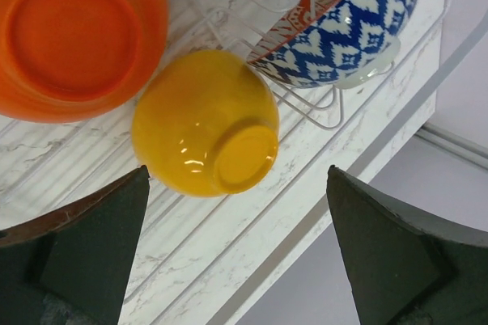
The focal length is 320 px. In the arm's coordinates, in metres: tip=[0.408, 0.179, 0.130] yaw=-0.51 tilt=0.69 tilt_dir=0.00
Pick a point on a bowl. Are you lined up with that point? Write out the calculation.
Bowl: pixel (206, 122)
Where the gripper would land if lowered vertically: (181, 127)
Error right in the image ≈ 0.013 m
Error up in the image ≈ 0.003 m
Image right, in the arm's axes = (cos(yaw), sin(yaw)) = (cos(-0.51), sin(-0.51)) = (0.873, -0.488)
Image up, in the arm's axes = (-sin(yaw), cos(yaw)) = (0.488, 0.873)
Move = error right × image right + error up × image up = 0.013 × (0.873, -0.488) + 0.003 × (0.488, 0.873) = (0.013, -0.004) m
New position = tip + move = (0.408, 0.179) + (0.013, -0.004) = (0.421, 0.175) m
Distance to move = √(0.013² + (-0.004)²) = 0.014 m
Lined up (within 0.02 m)? 0.014 < 0.02, so yes
